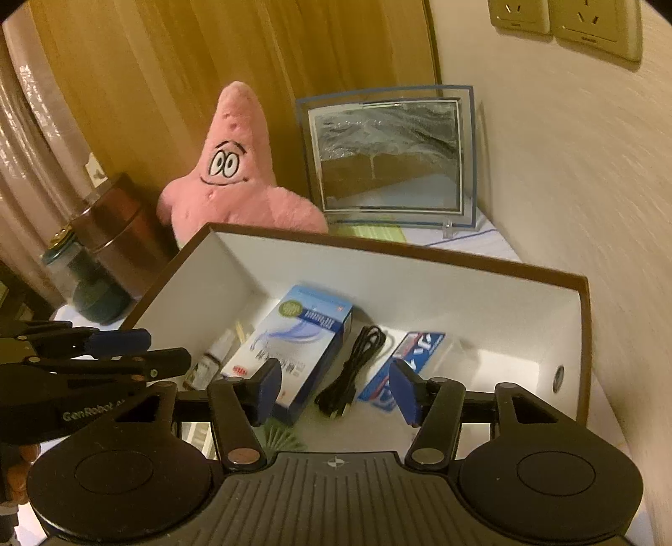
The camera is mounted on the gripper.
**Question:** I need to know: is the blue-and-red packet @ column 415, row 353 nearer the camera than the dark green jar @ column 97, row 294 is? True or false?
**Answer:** True.

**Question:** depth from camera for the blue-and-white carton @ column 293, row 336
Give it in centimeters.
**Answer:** 25.8

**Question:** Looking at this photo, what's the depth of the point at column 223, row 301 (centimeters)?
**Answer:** 33.8

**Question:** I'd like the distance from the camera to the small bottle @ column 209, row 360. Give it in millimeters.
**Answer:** 311

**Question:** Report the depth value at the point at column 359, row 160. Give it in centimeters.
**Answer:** 36.1

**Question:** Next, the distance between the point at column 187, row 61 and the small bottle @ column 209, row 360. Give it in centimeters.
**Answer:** 36.1

